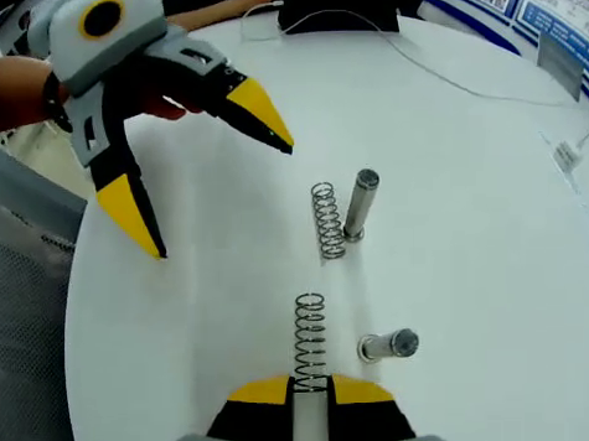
I need the depth offset of the spot at (523, 218) relative to the spring at (309, 341), please. Tell me briefly. Answer: 0.039 meters more distance.
Along the viewing direction, how far away is the spot at (448, 198)? Answer in a sentence. Answer: I'd say 0.187 meters.
Is it the spot at (133, 187) or the pin at (388, 346) that's closer to the camera? Answer in a sentence. Answer: The pin at (388, 346) is nearer.
dist the pin at (388, 346) to the spring at (309, 341)? Answer in a sentence. Answer: That's roughly 0.059 meters.
Need to know if the spot at (506, 109) is further from the camera than the spot at (370, 180). Return a boolean. Answer: true
Under 0.1 meters from the camera, the spot at (450, 273)? Return a boolean. Answer: false
Using depth, how far is the spot at (523, 218) from the spot at (450, 273)? Answer in a sentence. Answer: I get 0.116 meters.
Judge whether the spot at (321, 343) lies more than 0.2 meters away from the camera. Return a boolean. Answer: false
